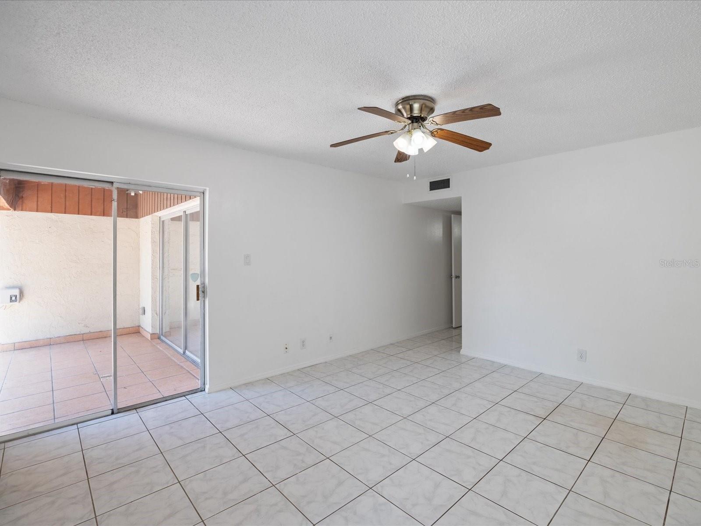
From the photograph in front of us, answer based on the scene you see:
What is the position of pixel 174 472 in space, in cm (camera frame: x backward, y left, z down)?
(-226, 114, 136)

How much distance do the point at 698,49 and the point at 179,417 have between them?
439 centimetres

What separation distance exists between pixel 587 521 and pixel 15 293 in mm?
4398

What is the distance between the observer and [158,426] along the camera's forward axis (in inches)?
113

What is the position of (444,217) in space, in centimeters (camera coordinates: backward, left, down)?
(-637, -171, -84)

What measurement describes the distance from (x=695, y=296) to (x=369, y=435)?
3.23 meters

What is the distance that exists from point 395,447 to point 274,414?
3.69 ft

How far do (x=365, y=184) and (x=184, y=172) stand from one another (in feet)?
8.07

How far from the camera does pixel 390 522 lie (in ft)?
6.00

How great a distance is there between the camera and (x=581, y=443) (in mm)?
2580

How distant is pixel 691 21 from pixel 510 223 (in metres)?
2.82

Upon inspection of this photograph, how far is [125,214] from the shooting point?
10.8 ft

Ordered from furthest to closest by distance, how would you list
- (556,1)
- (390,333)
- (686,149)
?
1. (390,333)
2. (686,149)
3. (556,1)

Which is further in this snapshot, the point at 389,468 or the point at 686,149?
the point at 686,149

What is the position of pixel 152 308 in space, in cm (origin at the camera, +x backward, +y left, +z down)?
(-383, 219, 50)

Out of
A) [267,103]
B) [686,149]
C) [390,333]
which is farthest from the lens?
[390,333]

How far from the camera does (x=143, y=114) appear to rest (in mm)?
2812

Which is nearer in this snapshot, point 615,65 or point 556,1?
point 556,1

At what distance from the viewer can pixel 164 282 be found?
3.97 meters

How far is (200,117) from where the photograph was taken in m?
2.88

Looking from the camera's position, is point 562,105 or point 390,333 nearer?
point 562,105

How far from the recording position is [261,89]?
2391 mm

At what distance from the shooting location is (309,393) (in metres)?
3.52
